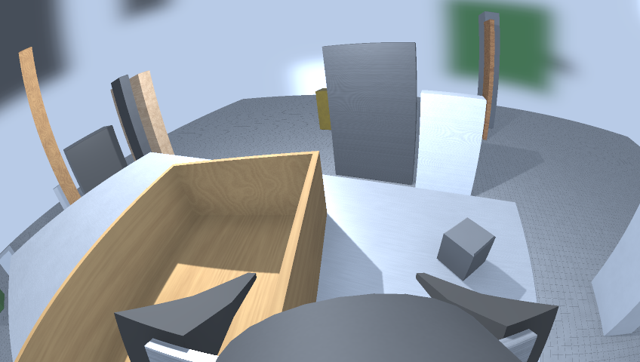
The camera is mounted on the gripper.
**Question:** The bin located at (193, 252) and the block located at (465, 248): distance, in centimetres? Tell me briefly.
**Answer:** I get 28.9 centimeters.

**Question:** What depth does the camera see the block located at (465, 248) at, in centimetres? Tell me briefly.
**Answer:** Approximately 18.2 centimeters.

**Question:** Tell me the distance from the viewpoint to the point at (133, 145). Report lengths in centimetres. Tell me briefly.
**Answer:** 132.4 centimeters, roughly.

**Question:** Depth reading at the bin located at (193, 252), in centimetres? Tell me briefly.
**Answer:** That's 26.4 centimeters.

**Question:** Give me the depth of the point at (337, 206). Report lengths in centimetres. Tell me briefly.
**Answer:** 31.9 centimeters or so.

